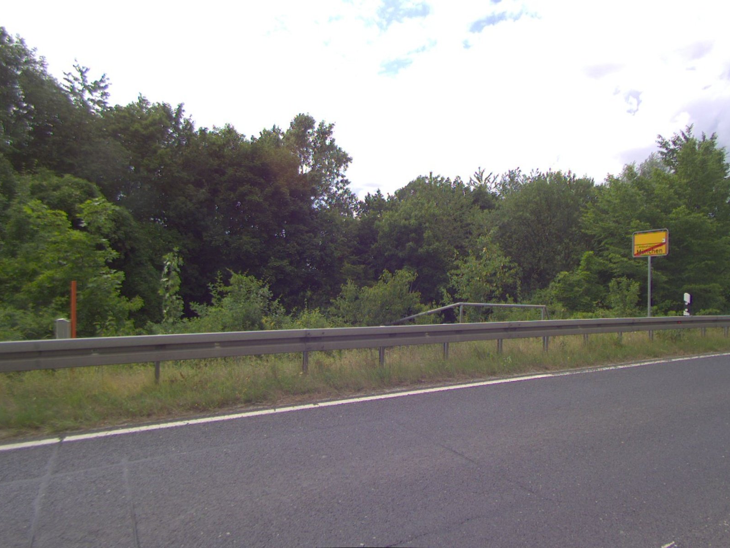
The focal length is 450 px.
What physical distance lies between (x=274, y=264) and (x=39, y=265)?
588 inches

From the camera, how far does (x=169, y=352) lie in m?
5.38

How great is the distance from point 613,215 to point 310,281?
20.1 m

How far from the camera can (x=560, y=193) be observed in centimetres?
2646

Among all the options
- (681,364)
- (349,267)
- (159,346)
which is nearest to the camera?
(159,346)

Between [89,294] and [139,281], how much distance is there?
1257 centimetres

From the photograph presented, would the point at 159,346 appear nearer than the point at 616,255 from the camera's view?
Yes

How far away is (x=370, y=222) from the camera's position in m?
30.0

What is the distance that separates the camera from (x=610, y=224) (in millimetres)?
18674

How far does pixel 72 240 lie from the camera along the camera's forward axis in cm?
979

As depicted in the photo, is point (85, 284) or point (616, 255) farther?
point (616, 255)

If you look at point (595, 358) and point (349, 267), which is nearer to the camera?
point (595, 358)

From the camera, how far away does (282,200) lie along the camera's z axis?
2701 centimetres

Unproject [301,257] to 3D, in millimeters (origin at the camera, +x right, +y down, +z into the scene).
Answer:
(-3855, -974, 27358)

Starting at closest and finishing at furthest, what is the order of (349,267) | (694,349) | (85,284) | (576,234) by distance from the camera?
(85,284) < (694,349) < (576,234) < (349,267)

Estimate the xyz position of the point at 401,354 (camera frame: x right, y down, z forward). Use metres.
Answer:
(0.66, 1.39, 8.06)

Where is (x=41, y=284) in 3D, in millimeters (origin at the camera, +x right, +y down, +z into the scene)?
(-6902, 210, 9687)

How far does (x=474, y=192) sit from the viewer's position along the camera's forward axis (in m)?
35.8

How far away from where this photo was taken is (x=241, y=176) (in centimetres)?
2641

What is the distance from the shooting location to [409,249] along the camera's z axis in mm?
26820

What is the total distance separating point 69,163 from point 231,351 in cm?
2512

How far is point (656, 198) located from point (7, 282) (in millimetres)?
21070

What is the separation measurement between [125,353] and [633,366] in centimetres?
801
